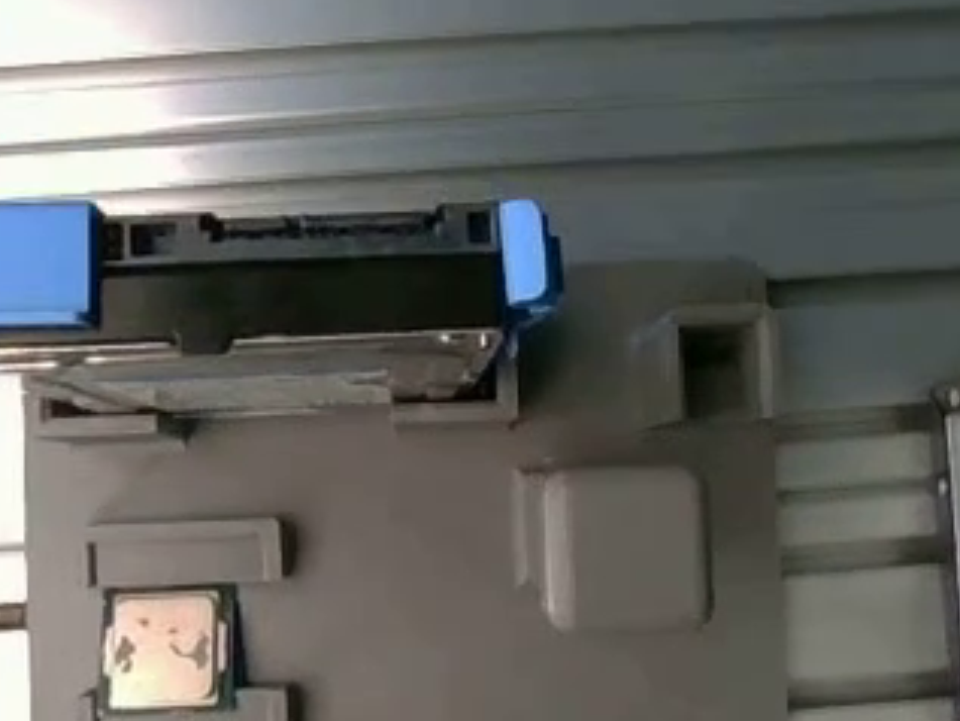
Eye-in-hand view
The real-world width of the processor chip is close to 0.03 m.
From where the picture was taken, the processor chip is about 0.33 m away.
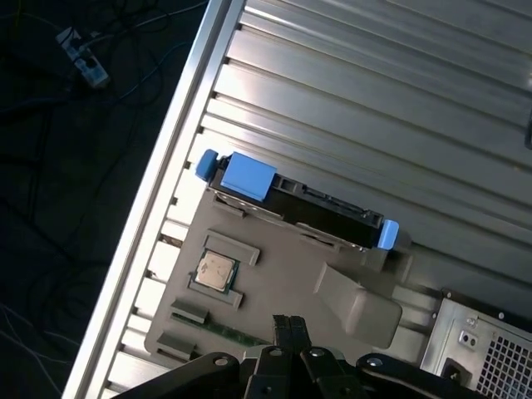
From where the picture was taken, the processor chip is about 0.32 m away.
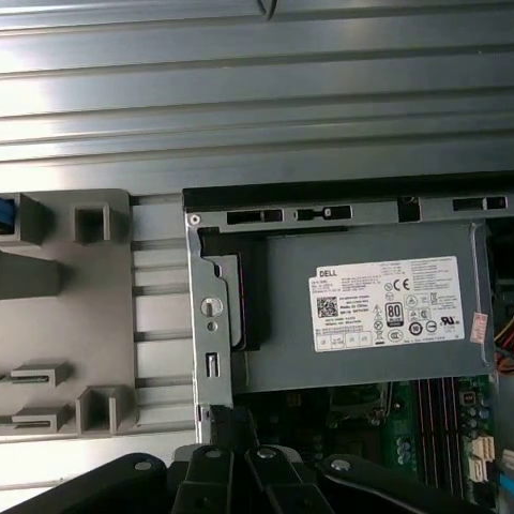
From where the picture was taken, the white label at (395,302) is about 0.21 m away.
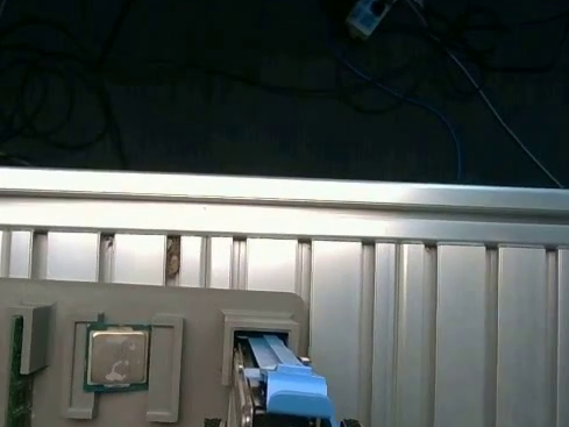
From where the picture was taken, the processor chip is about 0.26 m away.
